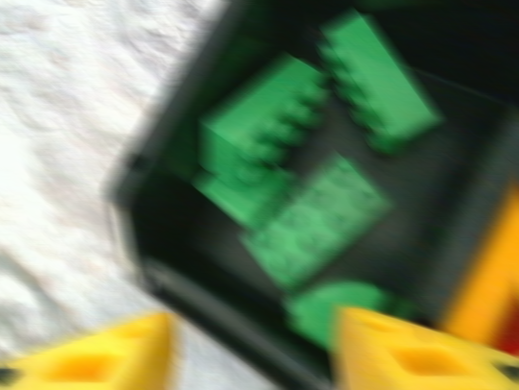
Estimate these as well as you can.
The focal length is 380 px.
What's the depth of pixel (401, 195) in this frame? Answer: 189 millimetres.
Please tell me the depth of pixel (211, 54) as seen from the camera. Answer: 142 millimetres.
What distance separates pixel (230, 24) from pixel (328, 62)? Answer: 62 millimetres.
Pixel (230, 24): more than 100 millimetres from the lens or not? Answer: Yes.
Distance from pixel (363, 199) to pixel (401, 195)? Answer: 28 millimetres.
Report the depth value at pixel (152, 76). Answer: 238 millimetres.
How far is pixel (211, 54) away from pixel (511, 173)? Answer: 109 millimetres.
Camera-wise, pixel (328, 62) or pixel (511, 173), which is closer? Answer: Pixel (511, 173).
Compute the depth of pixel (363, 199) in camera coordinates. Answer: 174 millimetres.
